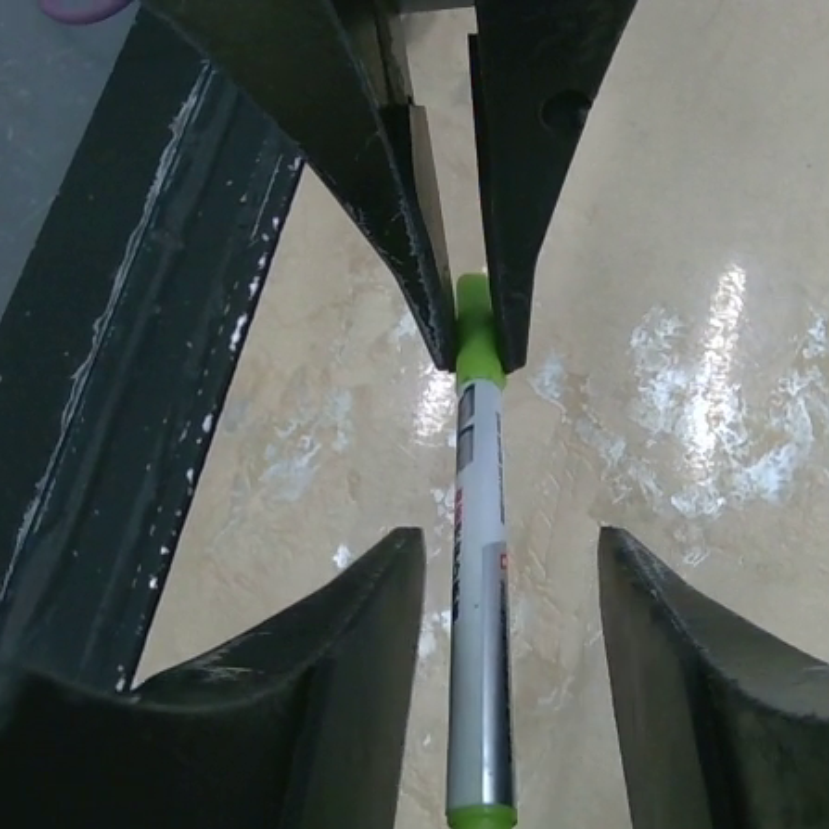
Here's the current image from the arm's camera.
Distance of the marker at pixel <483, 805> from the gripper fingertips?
Around 2.1 inches
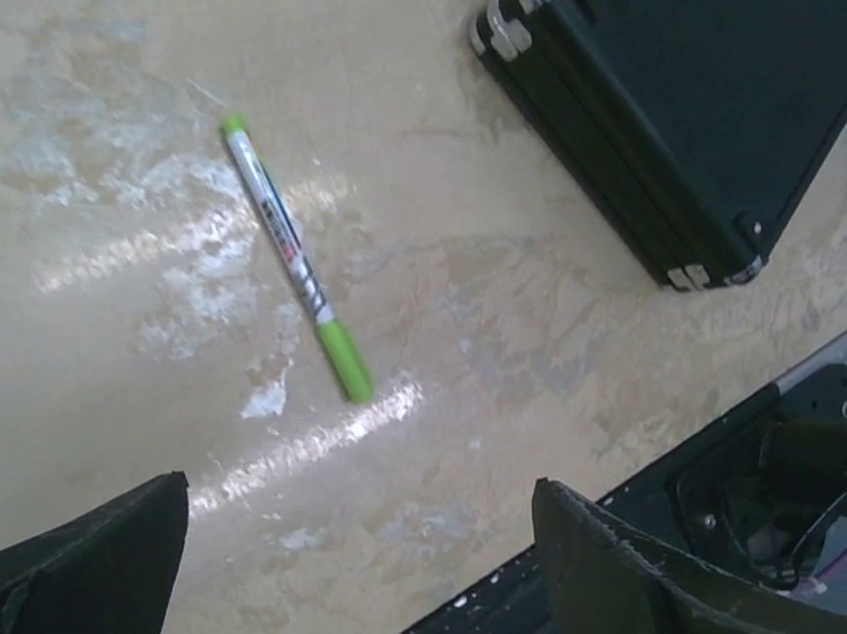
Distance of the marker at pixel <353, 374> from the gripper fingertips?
Around 6.1 inches
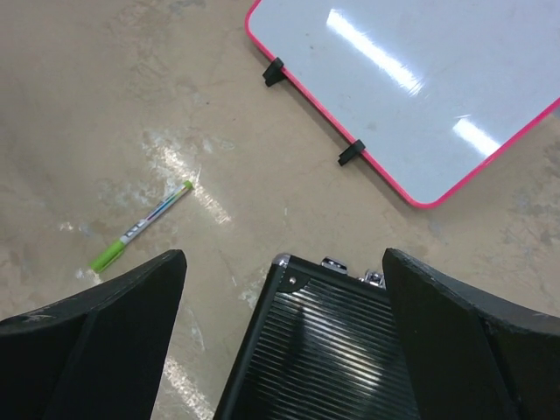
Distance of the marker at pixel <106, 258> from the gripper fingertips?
Around 11.6 inches
